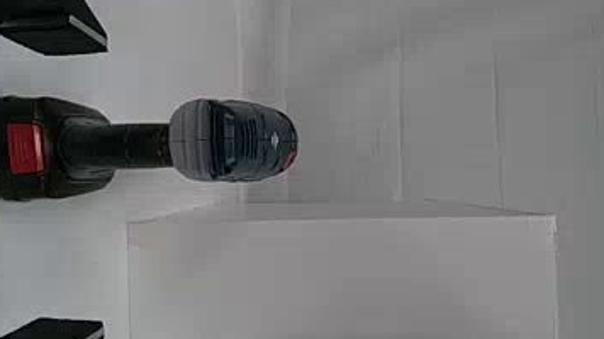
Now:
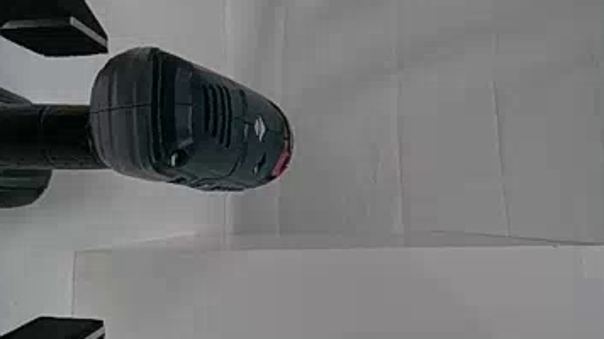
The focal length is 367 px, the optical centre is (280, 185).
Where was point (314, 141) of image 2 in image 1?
[319, 115]
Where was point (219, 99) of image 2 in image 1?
[249, 129]
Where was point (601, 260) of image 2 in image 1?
[543, 227]
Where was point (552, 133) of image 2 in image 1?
[546, 104]
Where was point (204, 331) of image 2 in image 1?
[232, 283]
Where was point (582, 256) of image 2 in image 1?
[529, 224]
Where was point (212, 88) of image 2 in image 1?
[246, 123]
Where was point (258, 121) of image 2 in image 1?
[273, 135]
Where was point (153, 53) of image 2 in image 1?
[210, 106]
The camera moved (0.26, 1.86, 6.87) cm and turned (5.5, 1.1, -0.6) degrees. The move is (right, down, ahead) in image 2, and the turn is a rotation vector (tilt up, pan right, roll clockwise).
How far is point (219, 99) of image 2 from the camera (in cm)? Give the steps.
In image 1: (249, 129)
Lens distortion: small
With the camera's turn undone = (249, 129) rotated by (-5.5, -1.1, 0.6) degrees = (243, 164)
Shift in y = 164 - 99 = 65 px
Pixels from centre = 164 - 185 = -21 px
Depth = (focal length * move down - pixels from centre * move ahead) / shift = (367 * 1.86 - (-21) * 6.87) / 65 = (682.62 - (-144.27)) / 65 = 826.89 / 65 = 12.7 cm
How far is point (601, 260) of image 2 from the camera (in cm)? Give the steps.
In image 1: (543, 227)
Lens distortion: small
With the camera's turn undone = (543, 227) rotated by (-5.5, -1.1, 0.6) degrees = (536, 265)
Shift in x = 536 - 601 = -65 px
Pixels from centre = 536 - 280 = 256 px
Depth = (focal length * move right - pixels from centre * move ahead) / shift = (367 * 0.26 - 256 * 6.87) / (-65) = (95.42 - 1758.72) / (-65) = -1663.3 / (-65) = 25.6 cm
